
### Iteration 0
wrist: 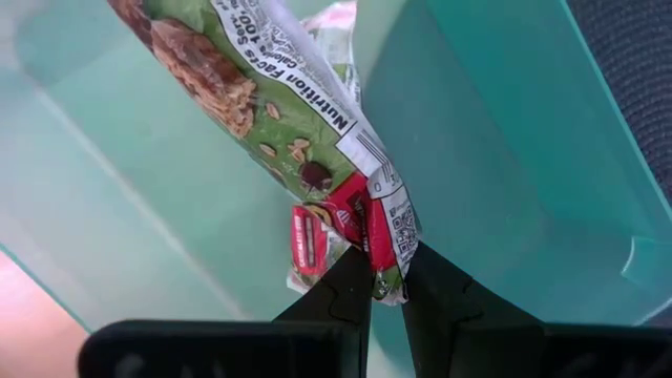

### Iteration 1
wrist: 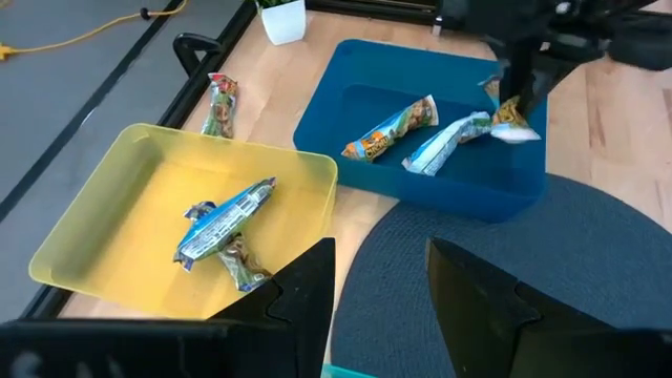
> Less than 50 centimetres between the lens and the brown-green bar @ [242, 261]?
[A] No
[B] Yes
B
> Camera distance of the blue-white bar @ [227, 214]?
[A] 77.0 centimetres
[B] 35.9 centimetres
B
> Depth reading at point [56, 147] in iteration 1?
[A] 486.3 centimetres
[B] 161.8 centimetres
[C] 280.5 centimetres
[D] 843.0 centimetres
B
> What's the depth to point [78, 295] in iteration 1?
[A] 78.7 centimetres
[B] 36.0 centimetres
B
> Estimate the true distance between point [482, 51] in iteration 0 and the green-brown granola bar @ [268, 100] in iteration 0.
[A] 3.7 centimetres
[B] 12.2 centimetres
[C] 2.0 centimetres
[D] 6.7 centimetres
B
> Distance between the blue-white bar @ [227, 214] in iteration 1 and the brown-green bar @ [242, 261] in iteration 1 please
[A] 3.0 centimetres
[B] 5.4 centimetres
B
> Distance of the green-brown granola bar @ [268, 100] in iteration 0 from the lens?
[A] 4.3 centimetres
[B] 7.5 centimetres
B
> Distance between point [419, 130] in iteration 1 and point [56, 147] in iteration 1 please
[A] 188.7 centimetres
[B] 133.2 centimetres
A
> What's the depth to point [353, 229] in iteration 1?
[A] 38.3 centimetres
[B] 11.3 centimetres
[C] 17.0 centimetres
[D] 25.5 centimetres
A
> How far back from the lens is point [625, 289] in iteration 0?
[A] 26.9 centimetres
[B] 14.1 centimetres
B
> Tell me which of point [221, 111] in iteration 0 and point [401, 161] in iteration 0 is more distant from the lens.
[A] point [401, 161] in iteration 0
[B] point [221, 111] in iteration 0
A
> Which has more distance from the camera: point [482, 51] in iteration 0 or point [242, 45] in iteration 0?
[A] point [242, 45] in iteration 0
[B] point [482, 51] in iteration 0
B
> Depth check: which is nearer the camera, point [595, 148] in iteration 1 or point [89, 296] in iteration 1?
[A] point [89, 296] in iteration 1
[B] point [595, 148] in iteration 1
A
